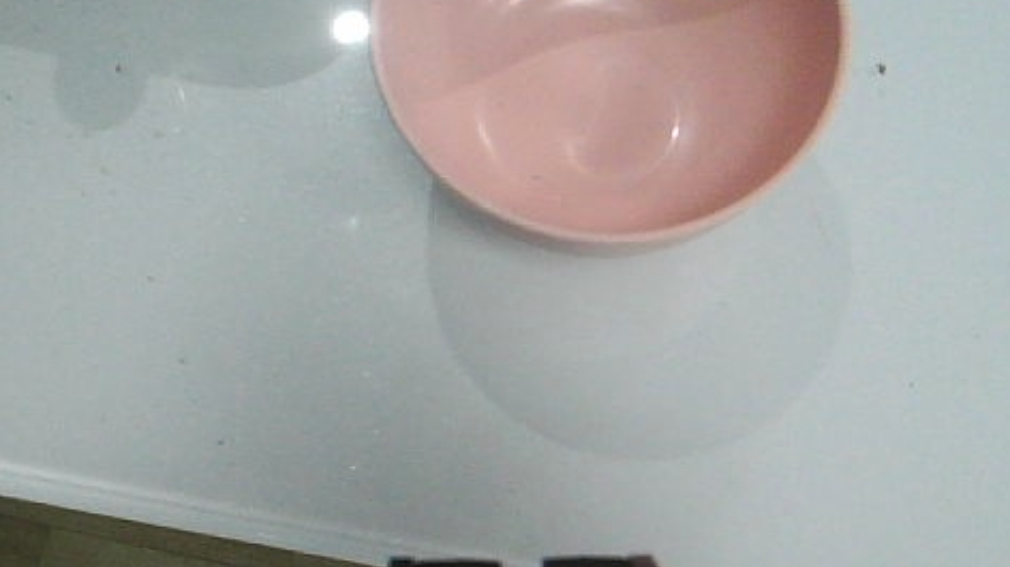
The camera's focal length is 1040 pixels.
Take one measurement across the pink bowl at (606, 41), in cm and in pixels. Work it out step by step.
Actual span: about 12.8 cm
Edges: (373, 53), (839, 53)
Span in pixels = 839 - 373 = 466 px
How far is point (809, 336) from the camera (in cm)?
32.5
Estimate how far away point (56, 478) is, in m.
0.312
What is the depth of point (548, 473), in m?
0.313
